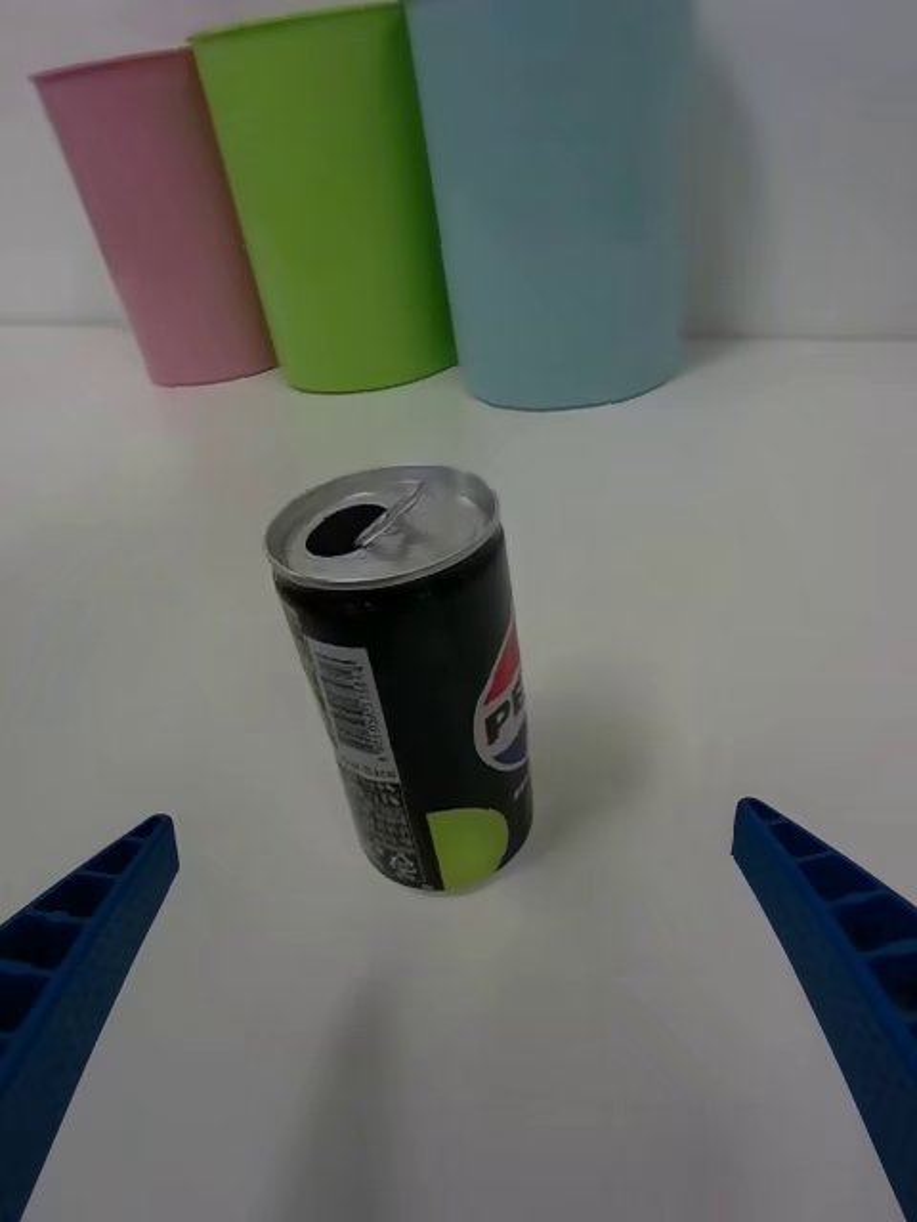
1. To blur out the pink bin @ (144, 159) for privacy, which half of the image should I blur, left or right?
left
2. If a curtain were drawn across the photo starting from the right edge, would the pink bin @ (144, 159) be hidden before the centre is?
no
